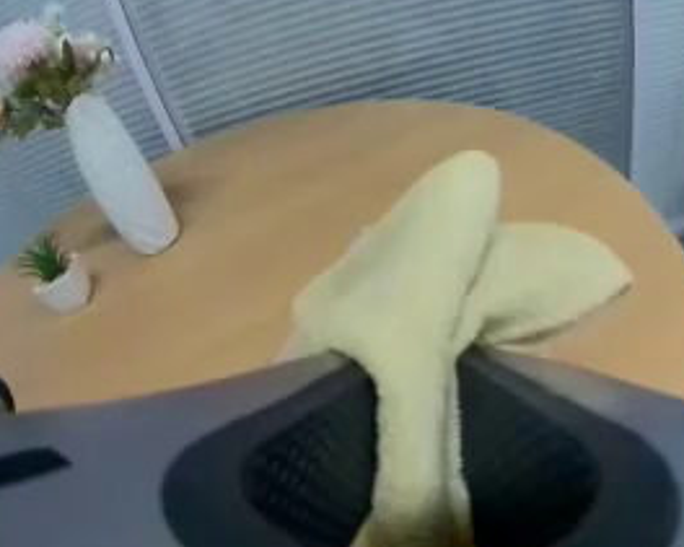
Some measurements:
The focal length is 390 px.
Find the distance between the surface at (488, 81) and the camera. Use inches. approx. 28.2 inches
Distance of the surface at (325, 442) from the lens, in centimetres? approx. 9.1 centimetres
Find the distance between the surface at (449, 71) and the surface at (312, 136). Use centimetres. approx. 34.0 centimetres
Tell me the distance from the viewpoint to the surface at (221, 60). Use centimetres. approx. 72.8 centimetres
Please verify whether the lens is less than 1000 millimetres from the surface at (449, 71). yes
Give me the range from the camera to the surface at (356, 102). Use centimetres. approx. 74.6 centimetres
